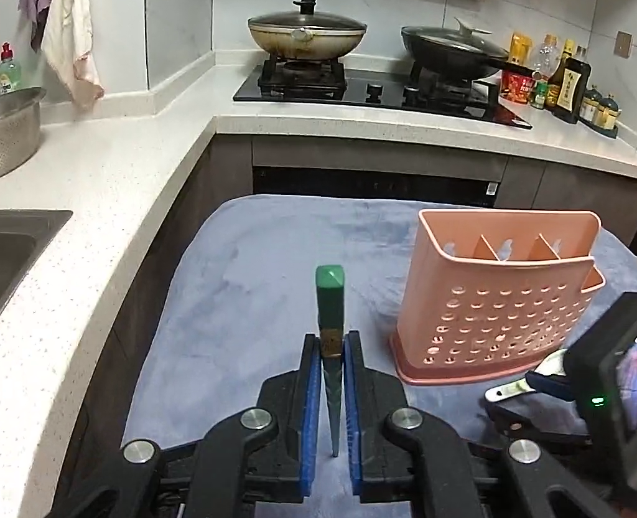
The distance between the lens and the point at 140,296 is 440 mm.
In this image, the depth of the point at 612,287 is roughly 423 mm.
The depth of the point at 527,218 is 290 mm.
